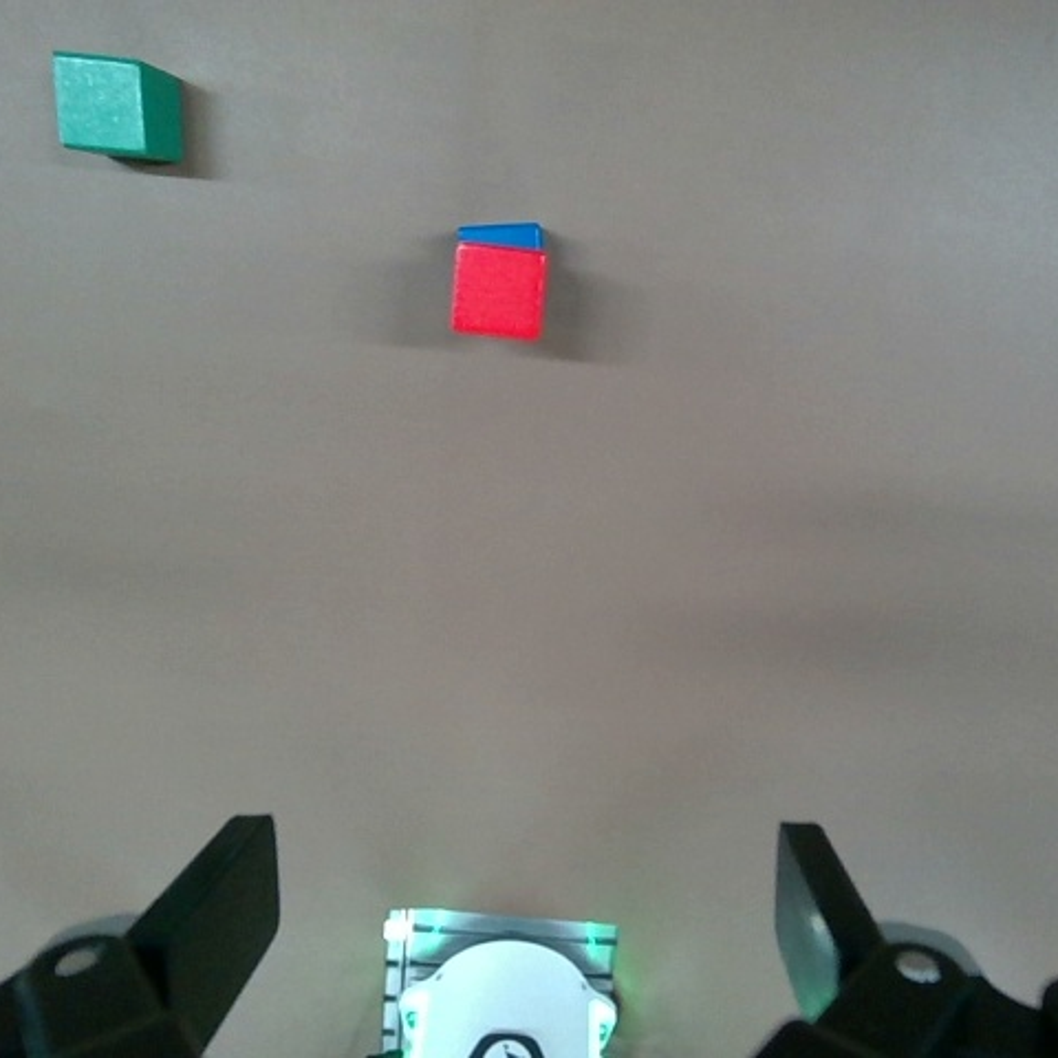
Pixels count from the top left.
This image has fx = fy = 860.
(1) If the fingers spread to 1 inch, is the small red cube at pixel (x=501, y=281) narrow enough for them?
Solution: No.
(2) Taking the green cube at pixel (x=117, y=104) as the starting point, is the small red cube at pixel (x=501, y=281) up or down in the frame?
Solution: down
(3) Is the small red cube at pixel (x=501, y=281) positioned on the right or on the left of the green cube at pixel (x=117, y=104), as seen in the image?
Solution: right
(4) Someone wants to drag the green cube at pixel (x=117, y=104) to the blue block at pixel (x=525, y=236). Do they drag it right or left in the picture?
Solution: right
